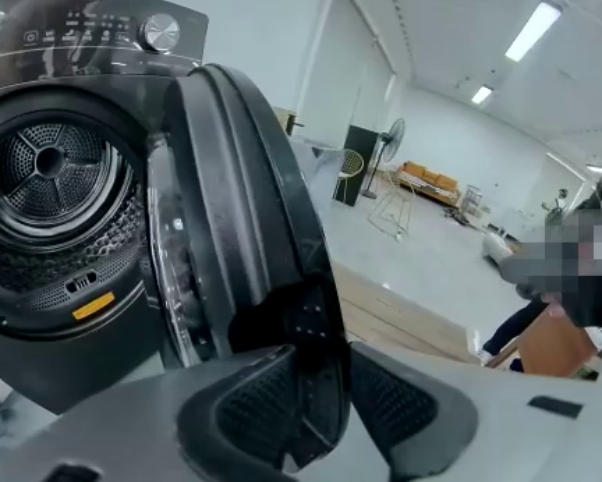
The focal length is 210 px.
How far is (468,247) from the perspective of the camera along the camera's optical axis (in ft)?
9.316

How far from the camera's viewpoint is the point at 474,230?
3.801m

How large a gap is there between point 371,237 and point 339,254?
0.639m

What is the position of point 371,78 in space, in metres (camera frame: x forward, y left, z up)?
(2.929, -1.139, 2.778)

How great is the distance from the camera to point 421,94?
417.1 centimetres

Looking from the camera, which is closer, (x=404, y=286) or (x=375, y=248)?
(x=404, y=286)

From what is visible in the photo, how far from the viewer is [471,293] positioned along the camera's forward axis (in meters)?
1.743

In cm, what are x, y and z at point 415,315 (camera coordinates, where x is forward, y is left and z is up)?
(115.3, -71.0, -46.9)

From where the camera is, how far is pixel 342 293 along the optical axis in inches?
44.61

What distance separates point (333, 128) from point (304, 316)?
3145 millimetres

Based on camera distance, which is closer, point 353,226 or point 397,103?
point 353,226

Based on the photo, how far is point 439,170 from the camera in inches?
182.39

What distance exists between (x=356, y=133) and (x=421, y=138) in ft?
11.147

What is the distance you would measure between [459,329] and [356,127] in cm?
250.3

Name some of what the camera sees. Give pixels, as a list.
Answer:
- perforated steel drum (42, 188)
- round dark-glass door (236, 194)

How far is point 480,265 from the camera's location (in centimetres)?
237.3

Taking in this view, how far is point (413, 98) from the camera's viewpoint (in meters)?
4.313
